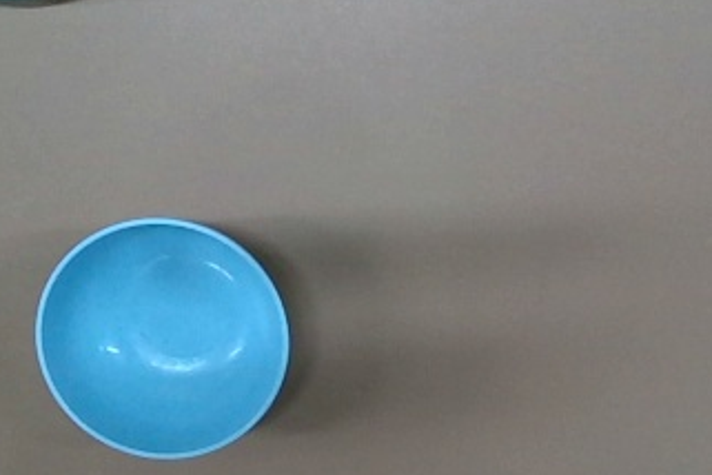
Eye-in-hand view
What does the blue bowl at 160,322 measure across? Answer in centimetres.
13.3 cm
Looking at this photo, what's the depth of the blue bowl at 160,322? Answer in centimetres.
50.0 cm
